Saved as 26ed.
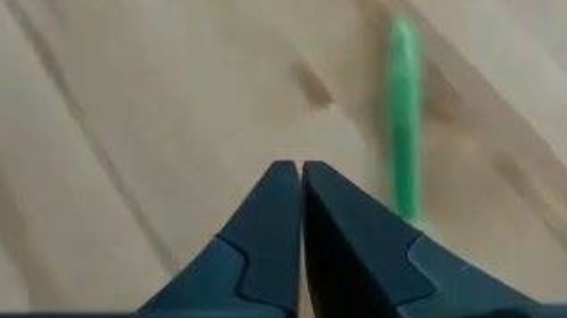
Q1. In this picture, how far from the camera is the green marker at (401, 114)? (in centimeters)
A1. 23.2 cm

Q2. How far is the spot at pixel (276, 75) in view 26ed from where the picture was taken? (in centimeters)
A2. 23.3 cm

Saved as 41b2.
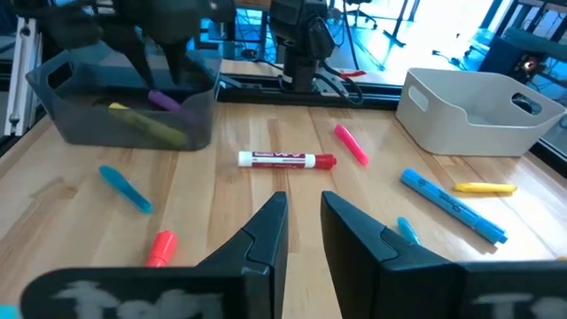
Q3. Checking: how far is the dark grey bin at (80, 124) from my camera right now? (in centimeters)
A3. 32.1 cm

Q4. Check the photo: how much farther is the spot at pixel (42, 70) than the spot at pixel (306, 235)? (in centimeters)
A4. 4.5 cm

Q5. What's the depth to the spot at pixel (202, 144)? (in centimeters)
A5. 36.3 cm

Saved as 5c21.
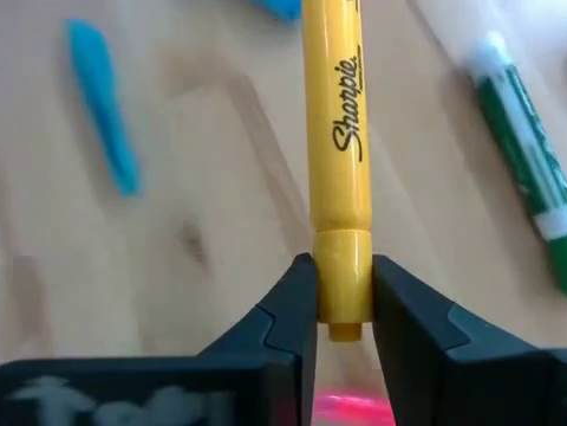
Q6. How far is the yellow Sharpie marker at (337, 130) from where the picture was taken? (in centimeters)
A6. 10.3 cm

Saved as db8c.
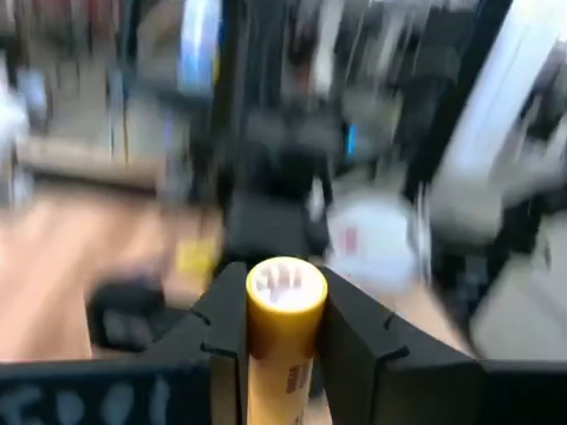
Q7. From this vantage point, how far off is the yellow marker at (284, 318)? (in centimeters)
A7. 8.4 cm

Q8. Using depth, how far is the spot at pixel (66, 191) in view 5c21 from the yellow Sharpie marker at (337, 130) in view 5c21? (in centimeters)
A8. 12.6 cm

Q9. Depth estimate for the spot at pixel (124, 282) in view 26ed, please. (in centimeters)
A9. 20.7 cm

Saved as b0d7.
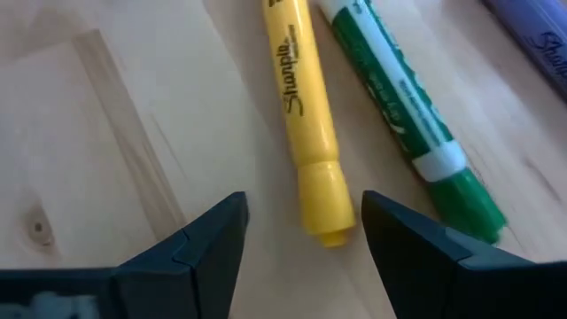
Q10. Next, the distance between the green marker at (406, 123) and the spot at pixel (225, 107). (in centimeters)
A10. 6.7 cm

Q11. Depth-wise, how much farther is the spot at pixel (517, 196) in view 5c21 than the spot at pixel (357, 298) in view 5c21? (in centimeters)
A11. 6.6 cm

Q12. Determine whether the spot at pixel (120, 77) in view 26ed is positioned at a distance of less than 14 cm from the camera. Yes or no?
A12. No

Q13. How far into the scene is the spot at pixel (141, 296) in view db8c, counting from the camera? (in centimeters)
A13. 20.5 cm

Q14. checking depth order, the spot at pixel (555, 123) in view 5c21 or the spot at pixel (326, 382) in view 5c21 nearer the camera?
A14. The spot at pixel (326, 382) in view 5c21

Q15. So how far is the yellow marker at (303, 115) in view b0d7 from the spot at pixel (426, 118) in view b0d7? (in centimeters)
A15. 4.3 cm

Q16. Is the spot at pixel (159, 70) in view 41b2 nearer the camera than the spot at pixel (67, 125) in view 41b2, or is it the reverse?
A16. The spot at pixel (67, 125) in view 41b2

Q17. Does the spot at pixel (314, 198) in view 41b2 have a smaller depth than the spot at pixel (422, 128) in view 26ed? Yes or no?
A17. No

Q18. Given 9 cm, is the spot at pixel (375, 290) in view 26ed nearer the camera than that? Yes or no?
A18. Yes

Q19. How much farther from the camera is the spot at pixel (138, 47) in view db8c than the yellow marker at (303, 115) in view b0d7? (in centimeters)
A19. 83.0 cm

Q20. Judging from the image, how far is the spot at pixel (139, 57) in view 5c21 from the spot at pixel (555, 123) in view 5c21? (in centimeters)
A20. 20.0 cm

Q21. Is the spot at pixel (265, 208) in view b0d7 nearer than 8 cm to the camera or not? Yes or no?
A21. No

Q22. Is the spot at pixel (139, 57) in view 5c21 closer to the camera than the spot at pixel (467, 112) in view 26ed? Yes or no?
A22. Yes

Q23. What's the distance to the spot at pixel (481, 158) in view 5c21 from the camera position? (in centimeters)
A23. 16.7 cm

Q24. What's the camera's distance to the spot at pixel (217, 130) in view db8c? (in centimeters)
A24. 56.4 cm

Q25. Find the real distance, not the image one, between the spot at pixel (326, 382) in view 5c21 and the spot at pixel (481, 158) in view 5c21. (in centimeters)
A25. 11.7 cm

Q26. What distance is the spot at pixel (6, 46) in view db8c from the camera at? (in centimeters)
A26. 295.8 cm

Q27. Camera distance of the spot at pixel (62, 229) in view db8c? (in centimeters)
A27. 51.1 cm

